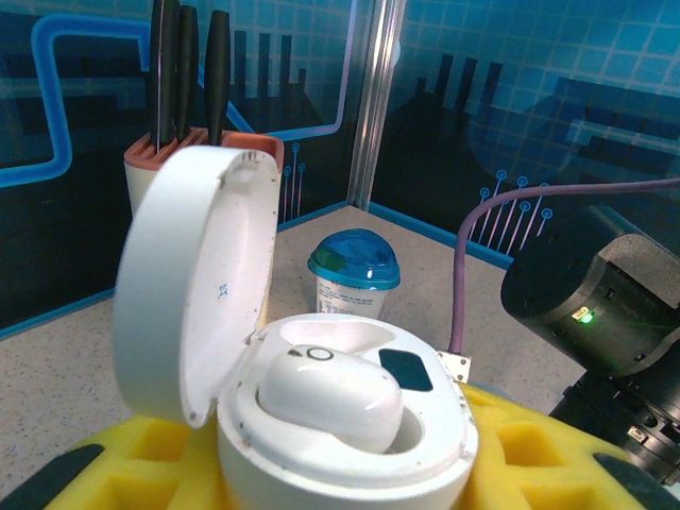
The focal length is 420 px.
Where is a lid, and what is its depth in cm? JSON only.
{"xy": [175, 262], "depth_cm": 4.9}
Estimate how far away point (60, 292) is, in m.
0.48
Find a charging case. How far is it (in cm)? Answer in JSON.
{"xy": [183, 335], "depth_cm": 5.0}
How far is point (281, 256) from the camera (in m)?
0.63
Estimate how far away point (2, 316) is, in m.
0.44
